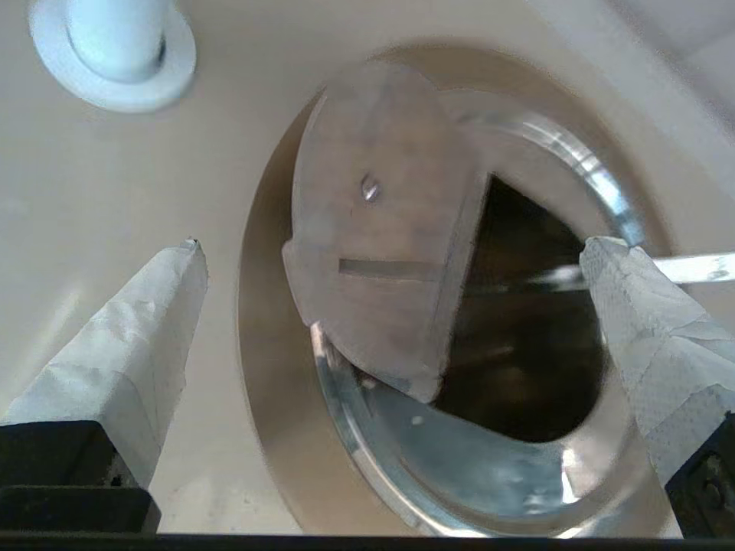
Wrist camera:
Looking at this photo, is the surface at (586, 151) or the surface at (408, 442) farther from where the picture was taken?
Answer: The surface at (586, 151).
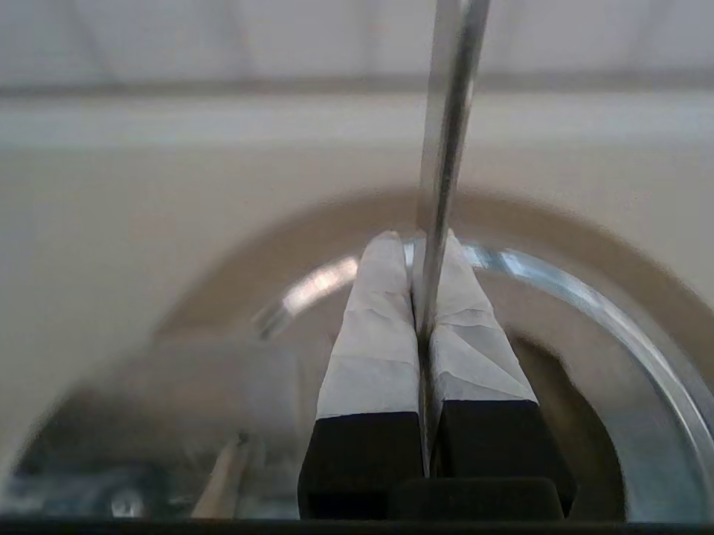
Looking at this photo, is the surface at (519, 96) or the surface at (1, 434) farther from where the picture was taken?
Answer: The surface at (519, 96).
